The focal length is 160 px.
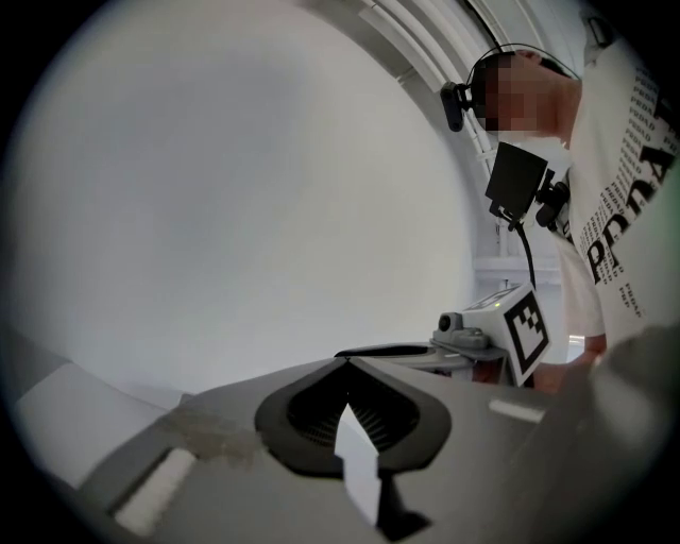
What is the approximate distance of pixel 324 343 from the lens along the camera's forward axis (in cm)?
41.6

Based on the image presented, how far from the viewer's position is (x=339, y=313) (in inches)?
17.33

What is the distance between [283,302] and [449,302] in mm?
1058

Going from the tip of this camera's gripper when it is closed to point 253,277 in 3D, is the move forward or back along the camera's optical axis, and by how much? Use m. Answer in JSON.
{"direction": "forward", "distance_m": 0.202}

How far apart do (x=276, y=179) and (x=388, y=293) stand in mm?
488

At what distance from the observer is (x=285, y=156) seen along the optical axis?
332mm

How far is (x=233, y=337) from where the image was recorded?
0.943 feet

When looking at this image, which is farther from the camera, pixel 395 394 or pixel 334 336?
pixel 334 336

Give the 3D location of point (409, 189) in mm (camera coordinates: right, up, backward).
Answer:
(296, 370, -632)

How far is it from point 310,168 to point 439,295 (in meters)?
0.883

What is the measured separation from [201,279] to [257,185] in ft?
0.753

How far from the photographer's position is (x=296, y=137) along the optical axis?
1.125 ft

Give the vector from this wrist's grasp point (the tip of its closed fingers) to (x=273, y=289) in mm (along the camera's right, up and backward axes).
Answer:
(-160, 17, -228)

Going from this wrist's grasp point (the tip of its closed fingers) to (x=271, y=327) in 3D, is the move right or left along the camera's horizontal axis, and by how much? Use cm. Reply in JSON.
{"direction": "left", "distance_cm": 16.9}

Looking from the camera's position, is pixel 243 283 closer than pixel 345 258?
Yes

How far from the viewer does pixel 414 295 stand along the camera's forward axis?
0.666 meters

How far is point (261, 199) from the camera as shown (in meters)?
0.312

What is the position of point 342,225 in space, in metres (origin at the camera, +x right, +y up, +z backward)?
(0.000, 0.133, -0.436)

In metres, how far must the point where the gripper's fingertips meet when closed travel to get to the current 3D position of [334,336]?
0.347

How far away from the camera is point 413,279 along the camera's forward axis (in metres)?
0.655

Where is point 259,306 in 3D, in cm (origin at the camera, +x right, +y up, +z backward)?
(-17.9, -7.2, -32.1)

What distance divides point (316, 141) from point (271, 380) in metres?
0.525

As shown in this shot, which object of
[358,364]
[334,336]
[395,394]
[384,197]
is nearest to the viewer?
[395,394]

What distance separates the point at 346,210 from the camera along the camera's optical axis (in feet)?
1.451

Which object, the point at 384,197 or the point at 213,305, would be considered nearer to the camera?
the point at 213,305

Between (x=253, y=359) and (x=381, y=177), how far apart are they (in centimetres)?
68.1

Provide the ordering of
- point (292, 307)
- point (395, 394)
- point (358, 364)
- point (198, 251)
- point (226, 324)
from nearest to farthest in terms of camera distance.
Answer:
point (395, 394)
point (358, 364)
point (198, 251)
point (226, 324)
point (292, 307)
